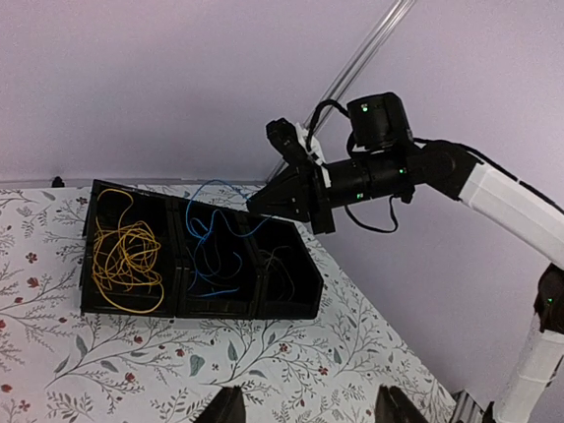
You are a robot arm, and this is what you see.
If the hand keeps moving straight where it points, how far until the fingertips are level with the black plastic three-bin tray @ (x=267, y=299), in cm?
In the gripper's forward direction, the gap from the tips to the black plastic three-bin tray @ (x=267, y=299) measures 35.1 cm.
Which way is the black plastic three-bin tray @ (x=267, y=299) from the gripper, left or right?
To line up with the black plastic three-bin tray @ (x=267, y=299), the gripper must shift left.
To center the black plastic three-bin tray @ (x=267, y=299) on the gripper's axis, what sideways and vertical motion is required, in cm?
The in-plane displacement from the gripper axis to the black plastic three-bin tray @ (x=267, y=299) amounts to 6.6 cm left and 22.5 cm down.
